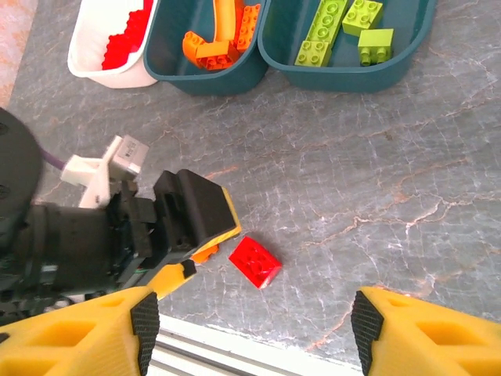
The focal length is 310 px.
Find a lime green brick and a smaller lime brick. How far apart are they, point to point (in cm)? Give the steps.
Lime green brick: pixel (314, 54), depth ≈ 34.0 cm
Smaller lime brick: pixel (374, 42), depth ≈ 30.7 cm
Difference across the image ≈ 5.5 cm
Depth difference = 34.0 - 30.7 = 3.3 cm
Total distance = √(difference across the image² + depth difference²) = √(5.5² + 3.3²) = 6.4 cm
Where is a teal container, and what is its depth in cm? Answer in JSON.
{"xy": [287, 19], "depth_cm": 35.5}
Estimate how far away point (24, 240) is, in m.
0.162
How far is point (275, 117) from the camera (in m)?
0.373
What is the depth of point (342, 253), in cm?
30.8
